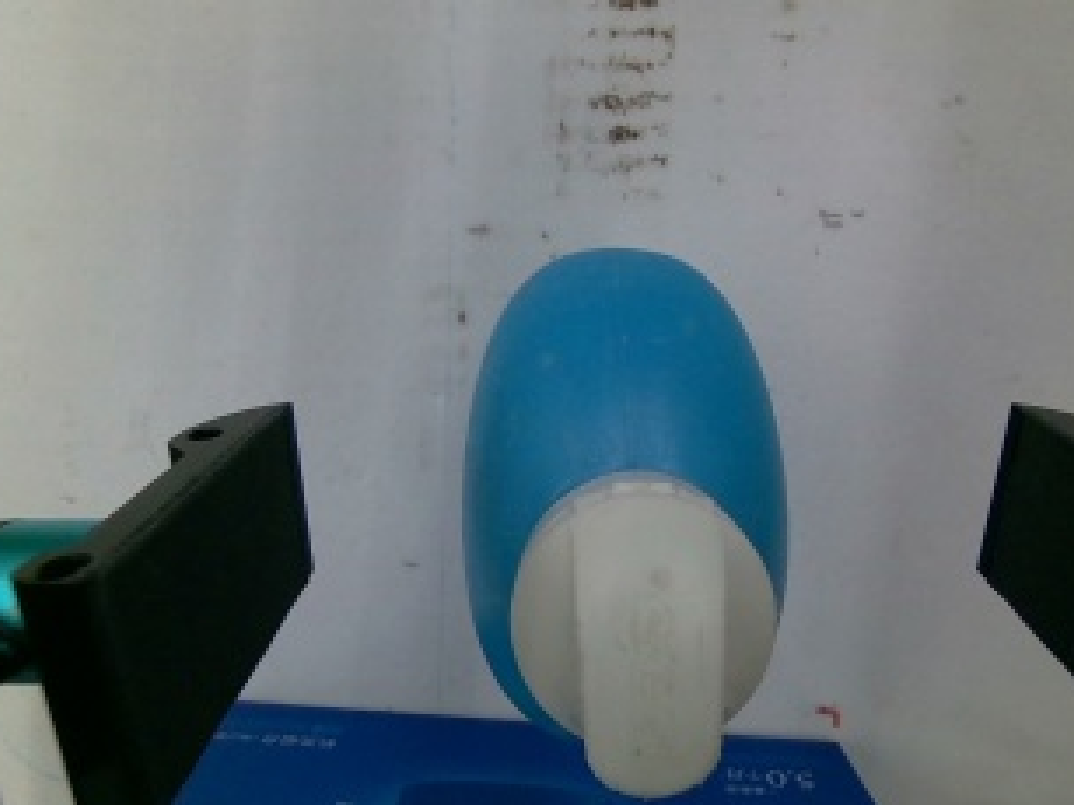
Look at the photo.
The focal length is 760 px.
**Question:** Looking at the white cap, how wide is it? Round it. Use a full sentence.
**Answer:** The width of the white cap is 3cm.

